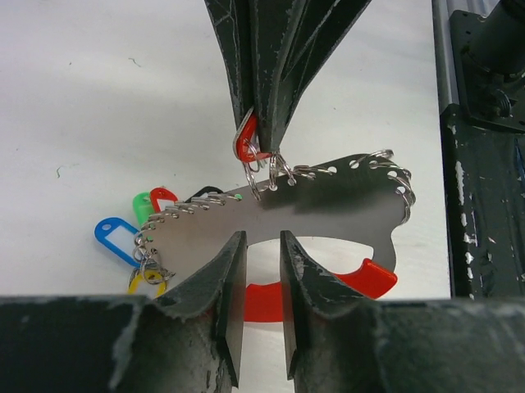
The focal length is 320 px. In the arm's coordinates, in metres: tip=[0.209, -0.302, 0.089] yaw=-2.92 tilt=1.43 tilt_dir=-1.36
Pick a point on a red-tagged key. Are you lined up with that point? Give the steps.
Red-tagged key: pixel (162, 198)
Where the gripper would land if lowered vertically: (255, 285)
Gap right in the image ~ -0.069 m
Gap up in the image ~ 0.061 m
Image right, in the arm's axes = (cos(yaw), sin(yaw)) = (cos(-2.92), sin(-2.92)) = (-0.976, -0.220)
Image up, in the arm's axes = (-sin(yaw), cos(yaw)) = (0.220, -0.976)
Move = gap right * image right + gap up * image up = -0.069 * (-0.976, -0.220) + 0.061 * (0.220, -0.976) = (0.081, -0.044) m
Goal = tip + move = (0.209, -0.302) + (0.081, -0.044) = (0.290, -0.346) m
Length of the move = sqrt(0.081**2 + (-0.044)**2) = 0.092 m
Lined up (within 0.02 m)? 0.092 >= 0.02, so no
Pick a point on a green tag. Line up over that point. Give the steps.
Green tag: pixel (143, 208)
Where the gripper would land if lowered vertically: (255, 285)
Gap right in the image ~ -0.082 m
Gap up in the image ~ 0.052 m
Image right, in the arm's axes = (cos(yaw), sin(yaw)) = (cos(-2.92), sin(-2.92)) = (-0.976, -0.220)
Image up, in the arm's axes = (-sin(yaw), cos(yaw)) = (0.220, -0.976)
Move = gap right * image right + gap up * image up = -0.082 * (-0.976, -0.220) + 0.052 * (0.220, -0.976) = (0.091, -0.033) m
Goal = tip + move = (0.209, -0.302) + (0.091, -0.033) = (0.300, -0.335) m
Length of the move = sqrt(0.091**2 + (-0.033)**2) = 0.097 m
Lined up already (within 0.02 m)? 0.097 >= 0.02, so no
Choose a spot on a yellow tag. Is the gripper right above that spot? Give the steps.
Yellow tag: pixel (152, 274)
Where the gripper would land if lowered vertically: (255, 285)
Gap right in the image ~ -0.068 m
Gap up in the image ~ 0.004 m
Image right, in the arm's axes = (cos(yaw), sin(yaw)) = (cos(-2.92), sin(-2.92)) = (-0.976, -0.220)
Image up, in the arm's axes = (-sin(yaw), cos(yaw)) = (0.220, -0.976)
Move = gap right * image right + gap up * image up = -0.068 * (-0.976, -0.220) + 0.004 * (0.220, -0.976) = (0.067, 0.011) m
Goal = tip + move = (0.209, -0.302) + (0.067, 0.011) = (0.276, -0.291) m
Length of the move = sqrt(0.067**2 + 0.011**2) = 0.068 m
Lined up (within 0.02 m)? 0.068 >= 0.02, so no
